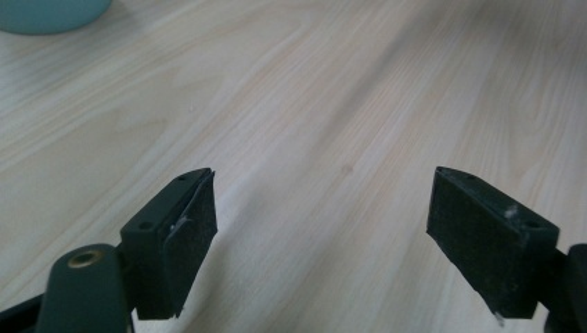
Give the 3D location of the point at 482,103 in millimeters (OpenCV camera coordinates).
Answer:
(124, -42, 196)

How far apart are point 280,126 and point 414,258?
0.299 ft

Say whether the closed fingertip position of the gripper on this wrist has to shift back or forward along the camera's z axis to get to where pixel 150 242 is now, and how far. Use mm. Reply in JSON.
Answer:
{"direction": "back", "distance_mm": 51}

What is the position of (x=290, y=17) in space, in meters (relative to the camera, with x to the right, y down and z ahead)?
(-0.003, -0.103, 0.206)

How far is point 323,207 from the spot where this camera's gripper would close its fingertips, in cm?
3.0

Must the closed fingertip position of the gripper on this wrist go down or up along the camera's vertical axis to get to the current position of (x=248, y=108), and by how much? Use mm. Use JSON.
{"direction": "up", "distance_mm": 38}

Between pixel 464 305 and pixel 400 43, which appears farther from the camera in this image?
pixel 400 43

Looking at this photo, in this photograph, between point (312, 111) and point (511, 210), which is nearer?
point (511, 210)

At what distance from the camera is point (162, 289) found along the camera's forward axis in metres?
0.066

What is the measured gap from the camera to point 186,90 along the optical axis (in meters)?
0.161

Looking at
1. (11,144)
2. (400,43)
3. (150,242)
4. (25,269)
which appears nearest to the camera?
(150,242)

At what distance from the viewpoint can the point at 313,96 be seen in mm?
174

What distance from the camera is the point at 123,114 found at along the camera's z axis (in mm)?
147

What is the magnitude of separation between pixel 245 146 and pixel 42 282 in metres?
0.095

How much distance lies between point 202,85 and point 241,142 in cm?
4.2

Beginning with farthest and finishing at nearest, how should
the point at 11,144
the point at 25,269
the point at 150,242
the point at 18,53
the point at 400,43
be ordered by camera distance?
the point at 400,43
the point at 18,53
the point at 11,144
the point at 25,269
the point at 150,242

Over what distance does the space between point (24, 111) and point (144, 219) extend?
0.124 metres

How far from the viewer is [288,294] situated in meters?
0.121

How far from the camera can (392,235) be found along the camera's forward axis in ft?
0.459

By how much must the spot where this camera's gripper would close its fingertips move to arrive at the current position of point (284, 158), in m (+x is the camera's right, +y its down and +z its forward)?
(-0.014, -0.011, 0.037)

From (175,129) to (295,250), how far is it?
3.25 inches

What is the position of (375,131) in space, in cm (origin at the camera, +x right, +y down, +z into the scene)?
(4.6, -2.0, 16.9)

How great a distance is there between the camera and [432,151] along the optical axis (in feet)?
0.554

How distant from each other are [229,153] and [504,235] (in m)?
0.114

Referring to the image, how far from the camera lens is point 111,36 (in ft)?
0.558

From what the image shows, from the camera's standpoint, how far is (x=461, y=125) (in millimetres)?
183

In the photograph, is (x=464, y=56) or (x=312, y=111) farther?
(x=464, y=56)
